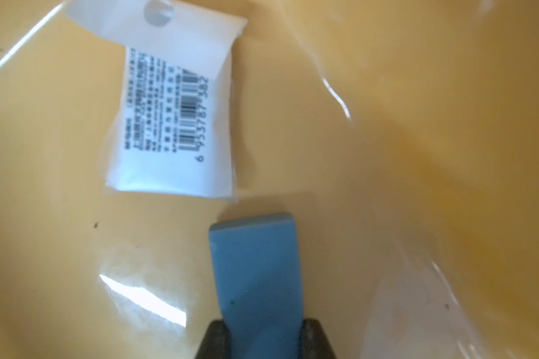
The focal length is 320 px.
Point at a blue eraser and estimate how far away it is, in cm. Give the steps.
Location: (252, 245)
Edge pixels: (221, 309), (302, 298)
Apparent size = √((302 − 221)² + (309 − 298)²) = 82 px
Real size ≈ 2.3 cm
Depth = focal length × real size / apparent size = 320 × 2.3 / 82 = 9.0 cm
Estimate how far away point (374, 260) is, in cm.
10.1
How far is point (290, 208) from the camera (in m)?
0.10
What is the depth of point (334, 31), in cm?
9.1
